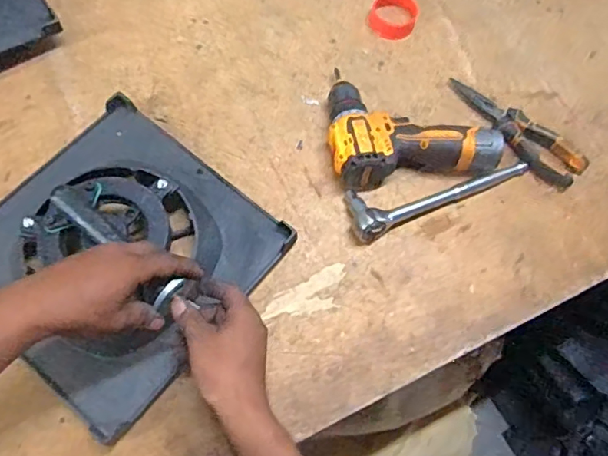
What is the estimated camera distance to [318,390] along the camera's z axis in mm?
562

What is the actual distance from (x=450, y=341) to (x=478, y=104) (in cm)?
32.5

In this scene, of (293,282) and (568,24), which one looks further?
(568,24)

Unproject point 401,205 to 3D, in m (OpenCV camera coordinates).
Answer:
(0.120, -0.028, 0.639)

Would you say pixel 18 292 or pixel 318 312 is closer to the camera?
pixel 18 292

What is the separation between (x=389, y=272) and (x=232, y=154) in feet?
0.816

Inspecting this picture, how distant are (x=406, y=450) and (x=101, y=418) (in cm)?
74.6

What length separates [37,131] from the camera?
664mm

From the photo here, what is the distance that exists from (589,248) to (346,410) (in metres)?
0.356

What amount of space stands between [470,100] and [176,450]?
56.7 cm

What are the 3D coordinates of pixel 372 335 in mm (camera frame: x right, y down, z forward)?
(78, 123, 587)

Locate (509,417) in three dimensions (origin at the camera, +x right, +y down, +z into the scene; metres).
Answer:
(0.520, 0.479, 1.311)

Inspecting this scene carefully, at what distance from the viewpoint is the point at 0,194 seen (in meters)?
0.630

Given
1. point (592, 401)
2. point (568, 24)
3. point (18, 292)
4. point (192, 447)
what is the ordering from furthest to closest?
point (592, 401)
point (568, 24)
point (192, 447)
point (18, 292)

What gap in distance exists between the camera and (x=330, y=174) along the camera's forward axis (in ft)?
2.148

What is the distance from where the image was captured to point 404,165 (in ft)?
2.140

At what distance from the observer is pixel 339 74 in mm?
708

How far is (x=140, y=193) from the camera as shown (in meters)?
0.563

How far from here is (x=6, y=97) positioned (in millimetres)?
674

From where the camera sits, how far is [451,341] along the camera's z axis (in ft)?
1.914

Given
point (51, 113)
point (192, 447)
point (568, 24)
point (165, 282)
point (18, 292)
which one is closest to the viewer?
point (18, 292)

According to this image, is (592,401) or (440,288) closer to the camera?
(440,288)

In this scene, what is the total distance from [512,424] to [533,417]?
53mm
